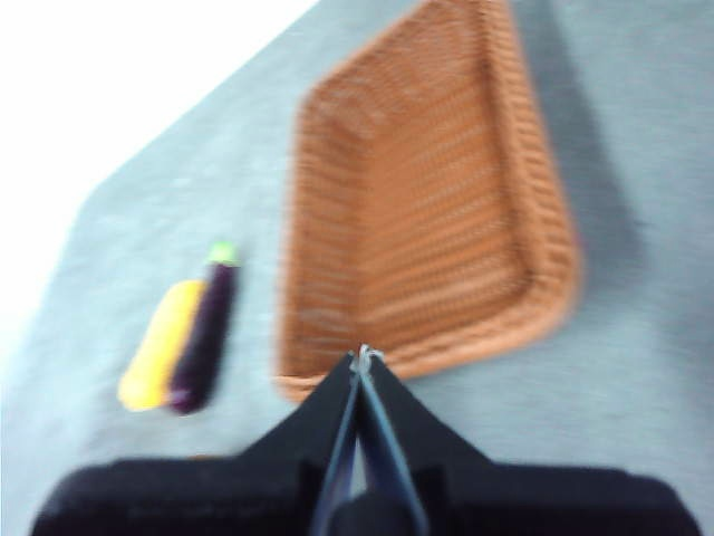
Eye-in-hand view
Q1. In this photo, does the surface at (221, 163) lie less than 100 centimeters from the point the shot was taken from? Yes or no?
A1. yes

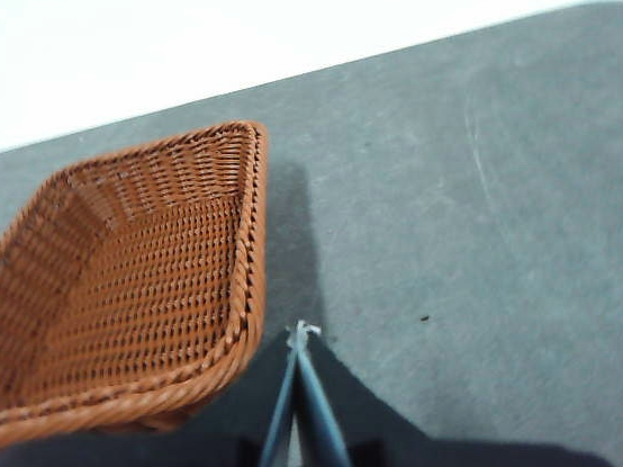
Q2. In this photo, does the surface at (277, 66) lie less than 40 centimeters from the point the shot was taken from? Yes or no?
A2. no

